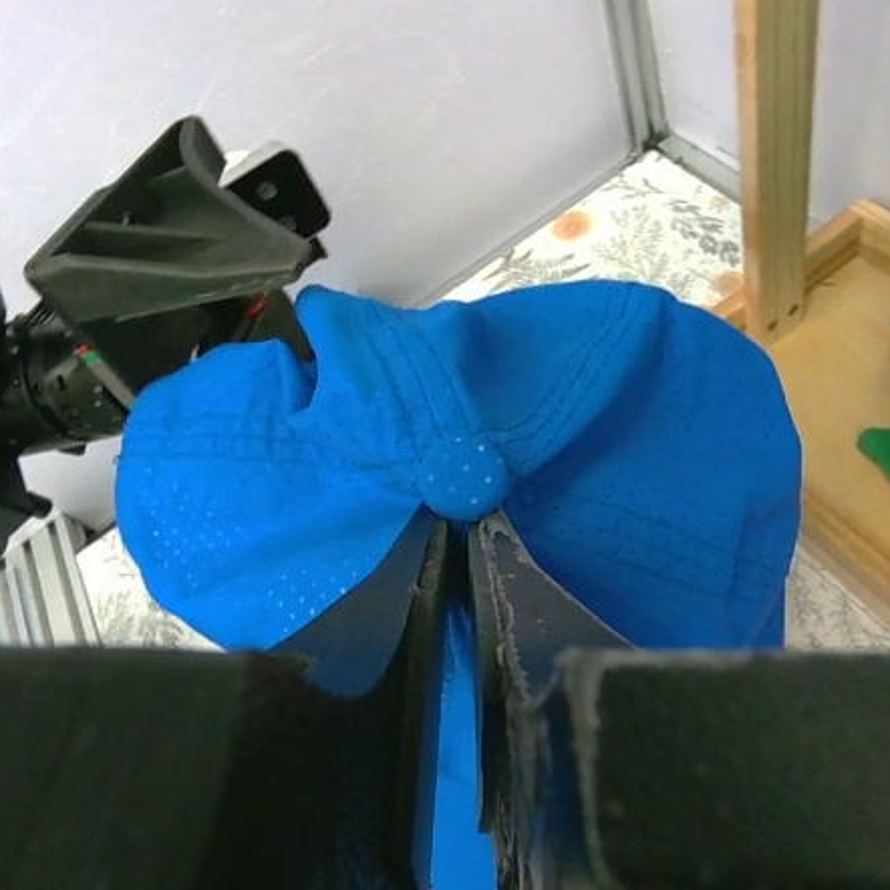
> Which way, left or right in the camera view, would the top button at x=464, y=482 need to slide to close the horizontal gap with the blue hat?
right
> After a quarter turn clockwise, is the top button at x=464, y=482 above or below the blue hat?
above
